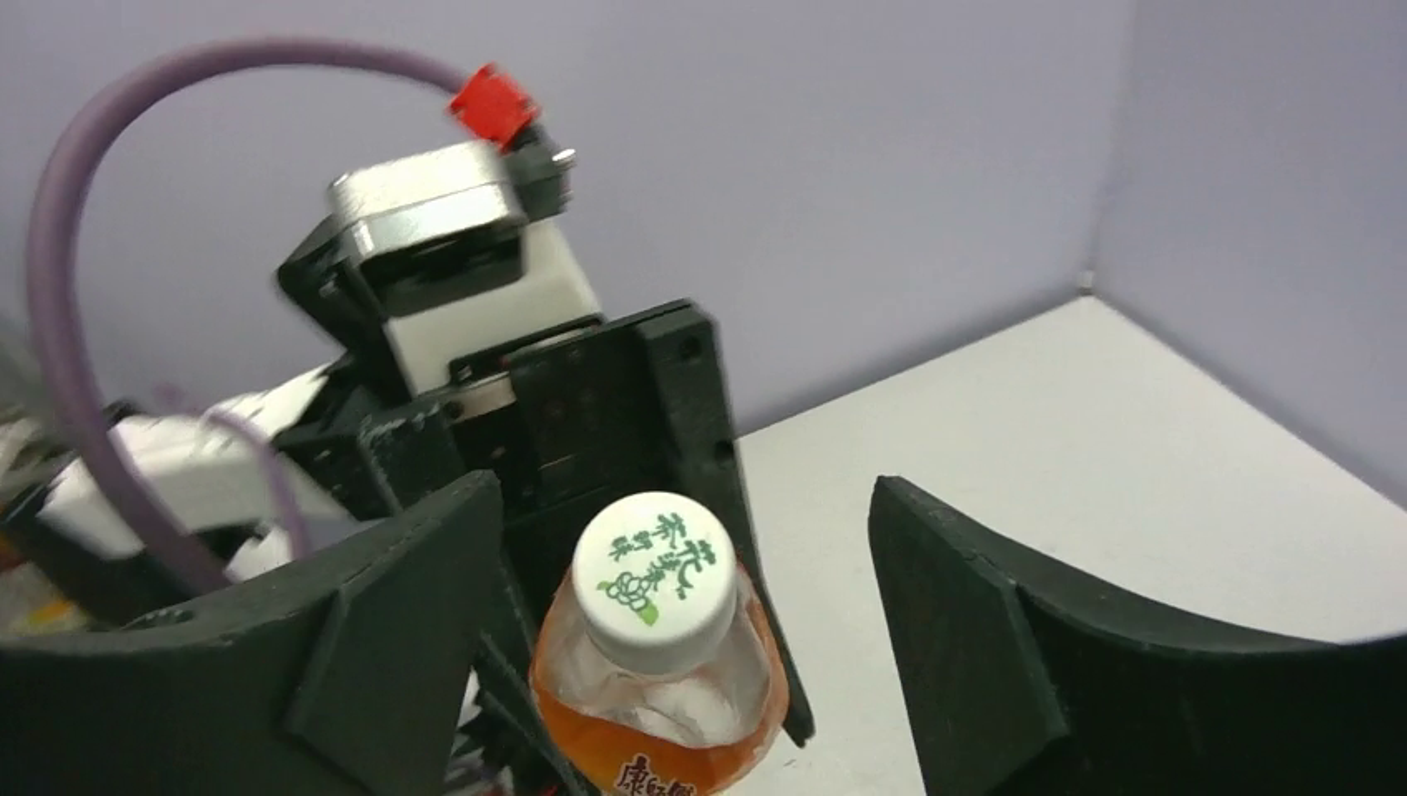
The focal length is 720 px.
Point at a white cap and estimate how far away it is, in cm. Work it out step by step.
Position in the image: (657, 559)
Edge pixels: (654, 493), (654, 674)
Span in pixels = 674 − 493 = 181 px
Actual span ≈ 3.2 cm
Depth = focal length × actual span ÷ span in pixels = 720 × 3.2 ÷ 181 = 12.7 cm
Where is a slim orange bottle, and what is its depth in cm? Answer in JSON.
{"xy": [657, 662], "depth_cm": 12.8}
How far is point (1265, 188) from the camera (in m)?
0.64
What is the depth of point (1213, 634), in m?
0.07
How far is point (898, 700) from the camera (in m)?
0.60
